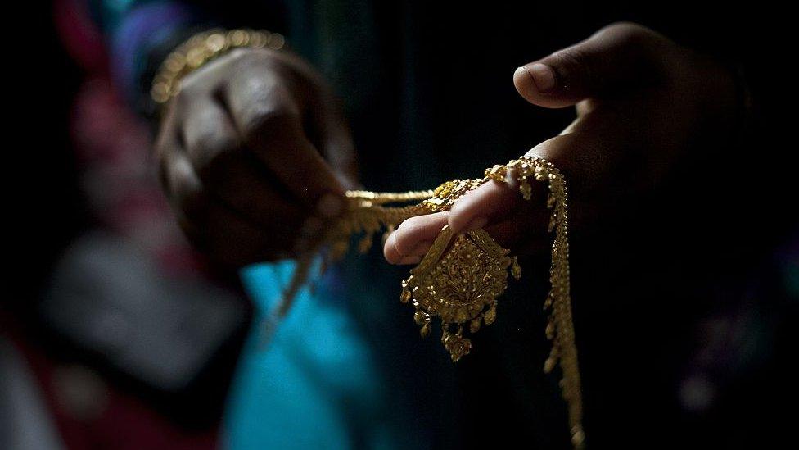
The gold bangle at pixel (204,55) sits 40 centimeters from the camera.
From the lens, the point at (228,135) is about 31 centimeters away.
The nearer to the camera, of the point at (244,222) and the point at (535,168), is the point at (535,168).
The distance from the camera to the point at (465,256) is 25 centimeters.
